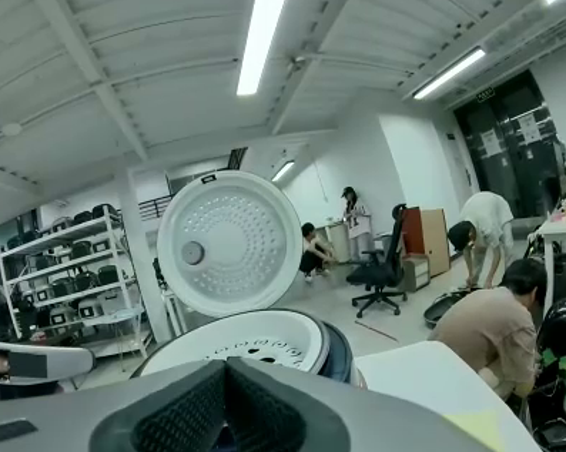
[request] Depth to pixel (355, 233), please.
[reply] ~144.6in.
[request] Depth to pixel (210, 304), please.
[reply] ~14.1in.
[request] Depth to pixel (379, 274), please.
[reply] ~86.6in.
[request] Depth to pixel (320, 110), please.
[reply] ~135.2in.
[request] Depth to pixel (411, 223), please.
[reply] ~112.4in.
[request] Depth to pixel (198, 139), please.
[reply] ~120.1in.
